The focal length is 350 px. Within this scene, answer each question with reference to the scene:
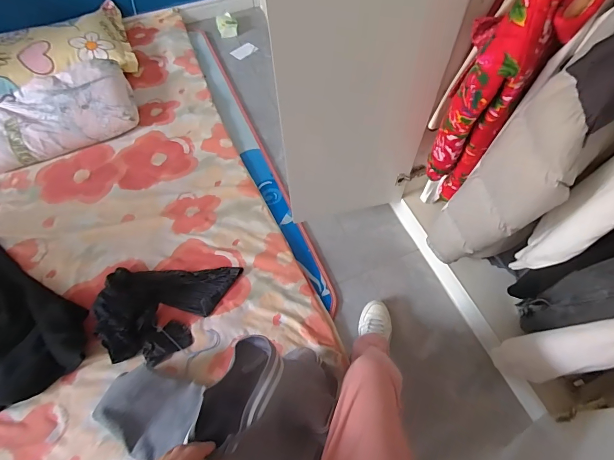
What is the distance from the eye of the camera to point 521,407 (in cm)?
98.6

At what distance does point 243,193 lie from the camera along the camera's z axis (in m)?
1.421

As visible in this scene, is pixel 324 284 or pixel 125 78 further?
pixel 125 78

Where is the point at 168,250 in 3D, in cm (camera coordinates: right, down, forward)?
(-50.0, 7.3, 128.6)

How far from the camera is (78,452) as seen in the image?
0.980m

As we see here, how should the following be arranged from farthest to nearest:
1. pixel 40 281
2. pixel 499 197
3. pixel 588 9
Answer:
1. pixel 40 281
2. pixel 499 197
3. pixel 588 9

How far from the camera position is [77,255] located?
1308 millimetres

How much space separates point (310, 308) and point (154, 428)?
537mm

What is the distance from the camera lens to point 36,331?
1098mm

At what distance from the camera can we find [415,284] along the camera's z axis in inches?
47.96

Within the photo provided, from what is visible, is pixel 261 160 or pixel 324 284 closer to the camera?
pixel 324 284

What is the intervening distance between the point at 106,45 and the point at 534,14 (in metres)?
1.859

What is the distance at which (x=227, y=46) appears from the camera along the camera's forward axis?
1991 mm

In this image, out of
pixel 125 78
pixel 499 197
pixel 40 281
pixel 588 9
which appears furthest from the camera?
pixel 125 78

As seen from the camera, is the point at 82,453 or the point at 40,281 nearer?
the point at 82,453

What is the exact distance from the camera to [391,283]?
3.989 ft

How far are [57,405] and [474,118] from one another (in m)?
1.357

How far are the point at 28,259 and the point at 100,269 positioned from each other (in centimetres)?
30.9

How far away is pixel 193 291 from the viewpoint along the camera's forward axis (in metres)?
1.183

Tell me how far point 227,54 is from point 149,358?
161.9 cm

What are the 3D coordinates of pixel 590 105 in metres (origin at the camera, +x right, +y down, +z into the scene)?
(0.470, -0.206, 0.566)

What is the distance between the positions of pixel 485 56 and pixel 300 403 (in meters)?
0.777

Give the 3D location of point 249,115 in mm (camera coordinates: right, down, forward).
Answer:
(-263, -528, 1617)
